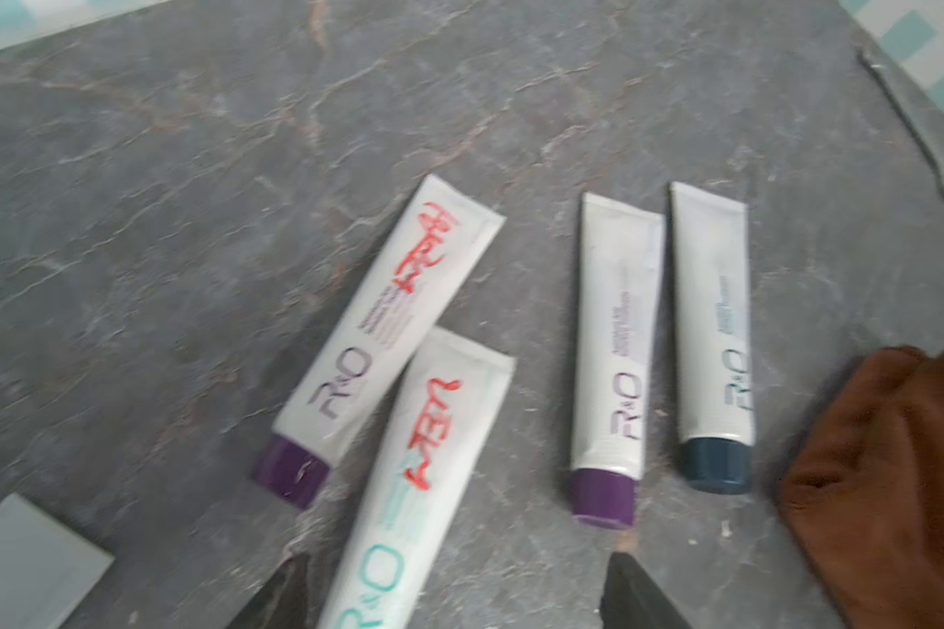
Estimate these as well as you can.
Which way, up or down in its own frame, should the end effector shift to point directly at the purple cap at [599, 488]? down
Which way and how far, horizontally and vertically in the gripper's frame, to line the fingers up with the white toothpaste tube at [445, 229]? left 0.003 metres, up 0.029 metres
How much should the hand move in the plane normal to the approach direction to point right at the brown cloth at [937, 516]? right 0.231 metres, down 0.081 metres
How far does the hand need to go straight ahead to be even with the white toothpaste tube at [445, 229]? 0.166 metres
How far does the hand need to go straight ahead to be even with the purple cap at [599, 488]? 0.080 metres
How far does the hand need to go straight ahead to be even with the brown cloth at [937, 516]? 0.093 metres
